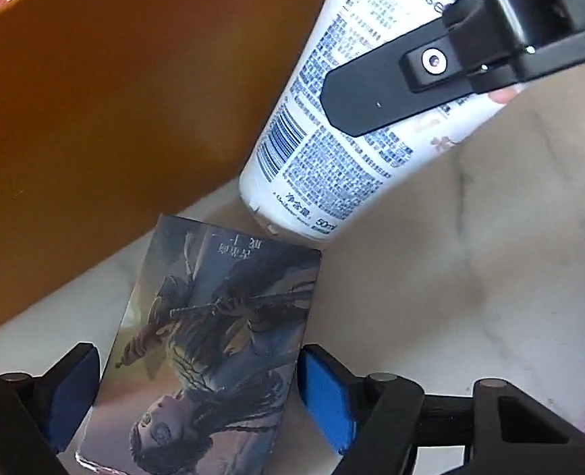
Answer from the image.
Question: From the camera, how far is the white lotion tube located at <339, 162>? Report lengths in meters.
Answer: The white lotion tube located at <339, 162> sits about 0.143 m away.

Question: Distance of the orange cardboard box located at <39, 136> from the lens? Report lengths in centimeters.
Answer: It's 12.0 cm away.

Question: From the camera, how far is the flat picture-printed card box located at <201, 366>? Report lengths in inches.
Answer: Its depth is about 5.7 in.

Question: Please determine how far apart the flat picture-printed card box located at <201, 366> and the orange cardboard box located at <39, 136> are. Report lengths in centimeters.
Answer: My estimate is 8.1 cm.

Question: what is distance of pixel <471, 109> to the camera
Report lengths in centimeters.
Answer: 11.0 cm from the camera.

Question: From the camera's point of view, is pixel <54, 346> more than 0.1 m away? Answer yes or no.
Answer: Yes

